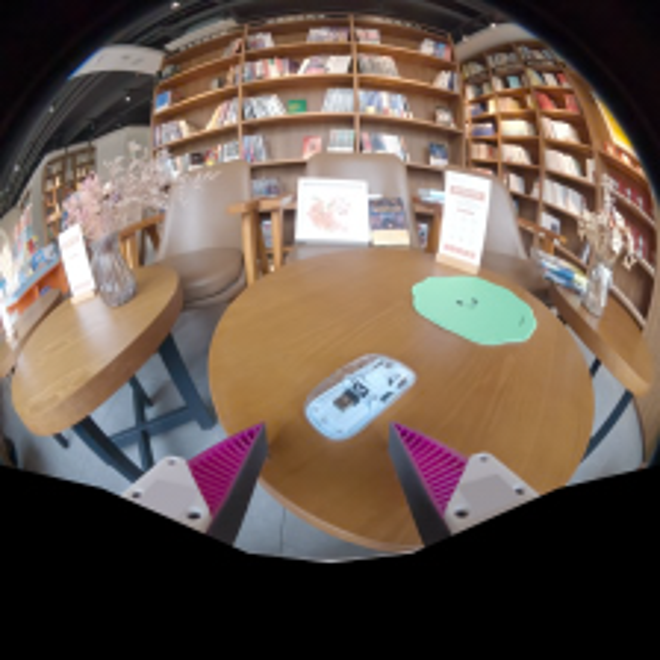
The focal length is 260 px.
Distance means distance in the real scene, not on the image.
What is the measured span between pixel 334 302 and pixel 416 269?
0.738 feet

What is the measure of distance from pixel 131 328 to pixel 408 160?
6.724ft

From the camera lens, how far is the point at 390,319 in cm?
34.8

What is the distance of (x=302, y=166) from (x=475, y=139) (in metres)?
2.847

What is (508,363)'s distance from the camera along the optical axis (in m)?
0.266

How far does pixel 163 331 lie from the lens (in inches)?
14.97

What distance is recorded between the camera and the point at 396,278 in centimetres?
46.4

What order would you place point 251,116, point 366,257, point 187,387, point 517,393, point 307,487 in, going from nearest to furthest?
point 307,487 → point 517,393 → point 366,257 → point 187,387 → point 251,116

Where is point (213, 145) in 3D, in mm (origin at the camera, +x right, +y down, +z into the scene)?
(-1024, -1608, 1647)

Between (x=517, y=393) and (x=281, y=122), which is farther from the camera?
(x=281, y=122)

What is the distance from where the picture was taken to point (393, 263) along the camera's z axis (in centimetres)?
53.2

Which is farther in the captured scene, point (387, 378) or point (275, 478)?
point (387, 378)

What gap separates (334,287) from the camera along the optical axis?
433mm

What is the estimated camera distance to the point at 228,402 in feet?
0.758

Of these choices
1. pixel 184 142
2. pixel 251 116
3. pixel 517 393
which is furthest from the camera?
pixel 184 142

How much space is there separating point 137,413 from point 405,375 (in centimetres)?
85.3

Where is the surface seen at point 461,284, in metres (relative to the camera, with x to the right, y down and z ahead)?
(0.254, -0.087, 0.451)

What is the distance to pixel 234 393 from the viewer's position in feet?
0.790

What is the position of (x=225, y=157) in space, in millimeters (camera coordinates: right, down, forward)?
(-838, -1370, 1592)

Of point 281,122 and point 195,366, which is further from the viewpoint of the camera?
point 281,122

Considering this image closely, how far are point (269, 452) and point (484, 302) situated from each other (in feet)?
1.342

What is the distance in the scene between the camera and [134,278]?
42.8 cm

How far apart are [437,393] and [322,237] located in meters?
0.863
